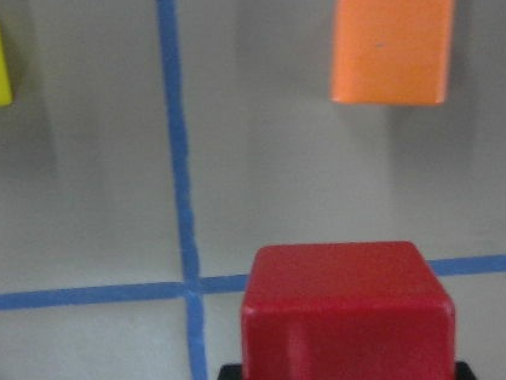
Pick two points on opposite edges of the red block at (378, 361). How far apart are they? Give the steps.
Actual size ≈ 5.0 cm
Edge pixels: (243, 361), (453, 361)
Size in pixels = 453 - 243 = 210 px
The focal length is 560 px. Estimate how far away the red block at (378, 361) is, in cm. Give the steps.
Depth = focal length · actual size / size in pixels = 560 · 5.0 / 210 = 13.3 cm
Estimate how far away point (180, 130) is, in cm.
30.2
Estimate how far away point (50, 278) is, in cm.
31.7
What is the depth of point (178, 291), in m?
0.32
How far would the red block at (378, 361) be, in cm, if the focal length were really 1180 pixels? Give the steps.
Depth = focal length · actual size / size in pixels = 1180 · 5.0 / 210 = 28.1 cm
